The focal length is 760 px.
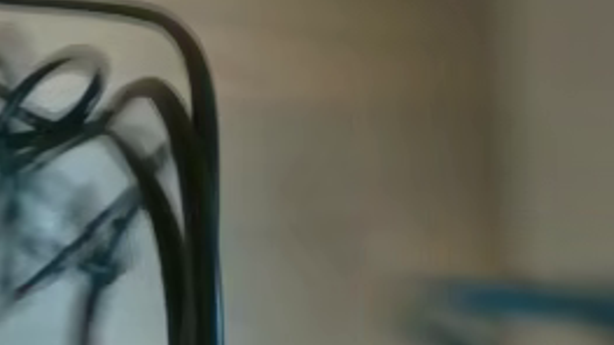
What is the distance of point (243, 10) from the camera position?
0.483 meters

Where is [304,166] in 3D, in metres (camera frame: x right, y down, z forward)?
(-0.003, -0.004, 0.544)

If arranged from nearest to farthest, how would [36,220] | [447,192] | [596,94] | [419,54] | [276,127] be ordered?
[36,220] < [276,127] < [419,54] < [447,192] < [596,94]

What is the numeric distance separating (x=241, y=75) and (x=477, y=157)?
0.415m

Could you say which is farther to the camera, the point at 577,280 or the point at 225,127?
the point at 577,280

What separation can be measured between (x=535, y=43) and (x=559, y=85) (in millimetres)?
54

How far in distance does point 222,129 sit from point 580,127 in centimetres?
54.4

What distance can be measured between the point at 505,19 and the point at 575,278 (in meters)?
0.304

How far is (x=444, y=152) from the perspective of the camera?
0.757 meters

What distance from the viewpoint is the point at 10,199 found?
333mm

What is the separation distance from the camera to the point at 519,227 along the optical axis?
92.4 cm

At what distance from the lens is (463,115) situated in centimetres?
79.7

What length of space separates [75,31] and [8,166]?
7.9cm

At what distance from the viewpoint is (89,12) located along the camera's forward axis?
0.373m

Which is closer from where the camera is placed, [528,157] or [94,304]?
[94,304]

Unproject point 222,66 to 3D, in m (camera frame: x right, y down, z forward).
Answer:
(-0.052, -0.065, 0.465)

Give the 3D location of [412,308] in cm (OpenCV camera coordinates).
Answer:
(9.2, 12.3, 69.8)

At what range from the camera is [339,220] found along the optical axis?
587 mm

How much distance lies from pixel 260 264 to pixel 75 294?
0.519 ft

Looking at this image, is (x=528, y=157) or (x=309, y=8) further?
(x=528, y=157)

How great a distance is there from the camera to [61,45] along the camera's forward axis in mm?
358

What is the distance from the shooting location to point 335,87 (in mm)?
582

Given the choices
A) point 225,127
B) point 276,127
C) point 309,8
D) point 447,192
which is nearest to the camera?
point 225,127
